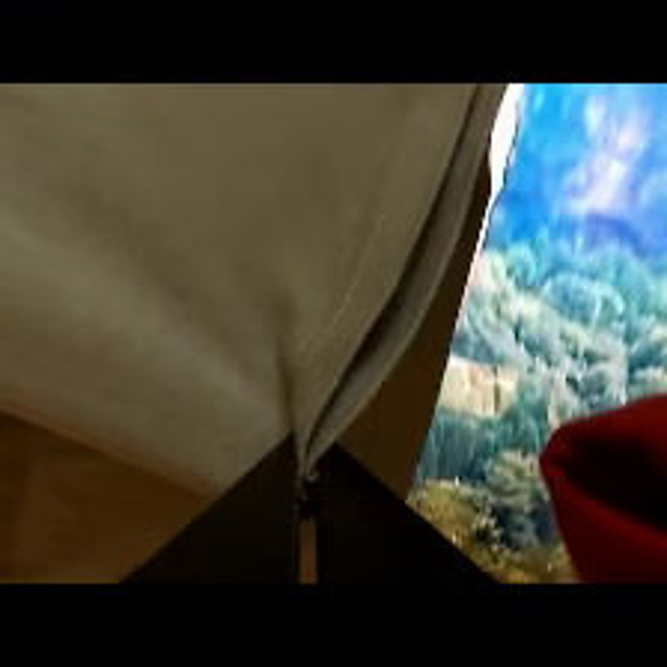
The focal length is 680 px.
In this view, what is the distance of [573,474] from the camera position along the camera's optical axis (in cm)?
20.3

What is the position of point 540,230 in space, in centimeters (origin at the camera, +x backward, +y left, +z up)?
(-23.0, -8.5, 4.7)

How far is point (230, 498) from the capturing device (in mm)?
125

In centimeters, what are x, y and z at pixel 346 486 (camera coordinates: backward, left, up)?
(-13.1, -1.1, -2.2)

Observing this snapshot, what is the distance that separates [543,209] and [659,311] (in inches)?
1.98

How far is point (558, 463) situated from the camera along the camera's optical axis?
0.681 feet

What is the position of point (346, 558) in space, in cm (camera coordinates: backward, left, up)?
(-10.9, -0.9, -3.0)

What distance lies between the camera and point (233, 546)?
0.353ft

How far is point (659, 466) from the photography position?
193mm

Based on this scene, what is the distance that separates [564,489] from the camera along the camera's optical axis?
0.201 m

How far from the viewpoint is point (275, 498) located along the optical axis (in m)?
0.126

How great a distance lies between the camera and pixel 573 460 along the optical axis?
206 millimetres

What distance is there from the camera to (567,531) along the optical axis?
0.676ft

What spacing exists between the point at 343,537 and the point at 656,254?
0.168 m
